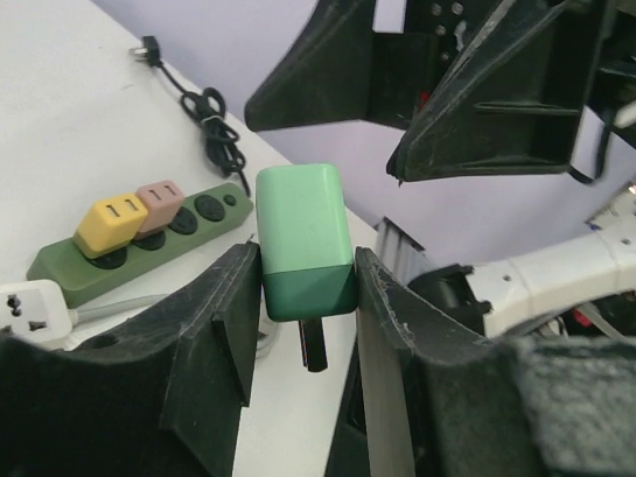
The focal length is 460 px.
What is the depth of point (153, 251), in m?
0.40
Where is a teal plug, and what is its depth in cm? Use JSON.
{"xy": [301, 214], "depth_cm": 13.1}
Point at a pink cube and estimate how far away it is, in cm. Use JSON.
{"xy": [161, 197], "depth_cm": 38.4}
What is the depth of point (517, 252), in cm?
77.2
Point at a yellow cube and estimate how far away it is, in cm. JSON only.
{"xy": [114, 219], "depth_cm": 33.8}
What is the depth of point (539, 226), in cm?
74.4
